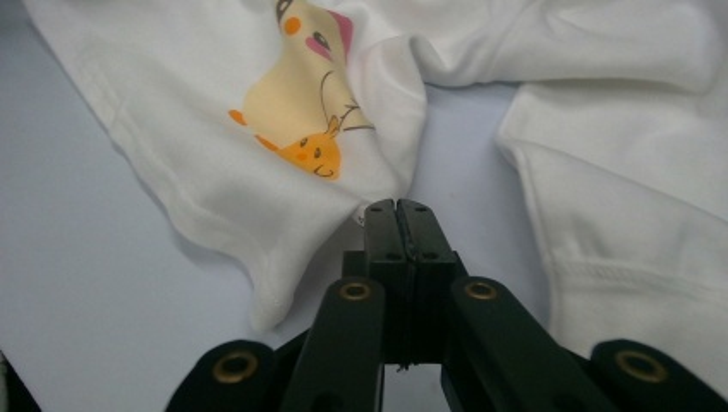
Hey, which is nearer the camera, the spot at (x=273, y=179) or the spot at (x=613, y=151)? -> The spot at (x=273, y=179) is the nearer one.
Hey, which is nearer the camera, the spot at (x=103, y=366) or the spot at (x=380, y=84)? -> The spot at (x=103, y=366) is the nearer one.
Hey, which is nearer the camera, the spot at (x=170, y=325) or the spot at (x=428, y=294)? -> The spot at (x=428, y=294) is the nearer one.
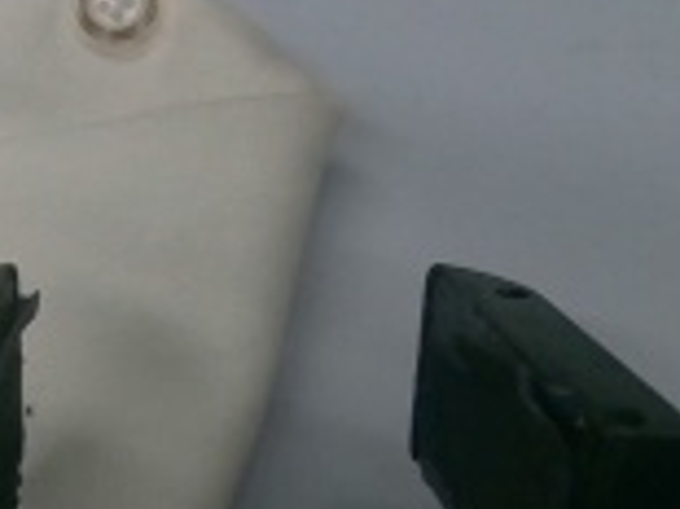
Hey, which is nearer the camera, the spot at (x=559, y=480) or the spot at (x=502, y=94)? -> The spot at (x=559, y=480) is the nearer one.
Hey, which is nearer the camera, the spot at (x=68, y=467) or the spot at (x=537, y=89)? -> The spot at (x=68, y=467) is the nearer one.
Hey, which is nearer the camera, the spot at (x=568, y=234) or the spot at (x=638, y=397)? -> The spot at (x=638, y=397) is the nearer one.
